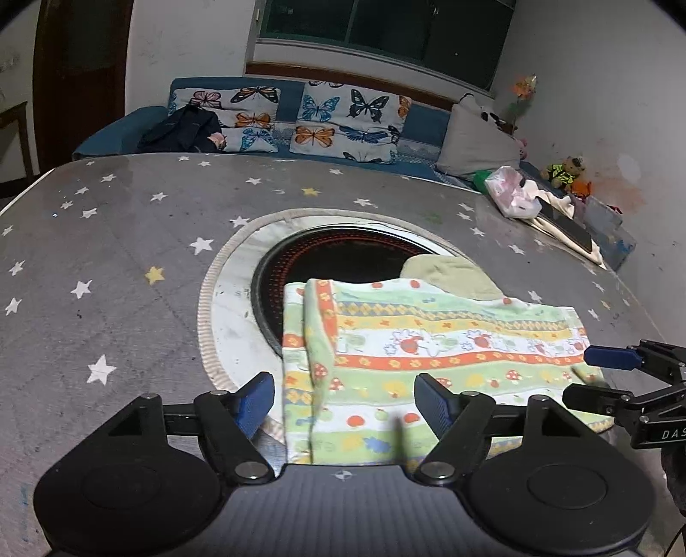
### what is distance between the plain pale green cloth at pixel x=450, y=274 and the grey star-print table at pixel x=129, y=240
34.3 centimetres

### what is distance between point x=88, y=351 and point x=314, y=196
33.3 centimetres

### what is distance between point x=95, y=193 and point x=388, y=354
44.8 centimetres

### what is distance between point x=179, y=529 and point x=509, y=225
60.3 centimetres

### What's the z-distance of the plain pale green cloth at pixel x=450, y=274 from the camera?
32.3 centimetres

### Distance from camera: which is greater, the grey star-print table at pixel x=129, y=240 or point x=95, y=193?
point x=95, y=193

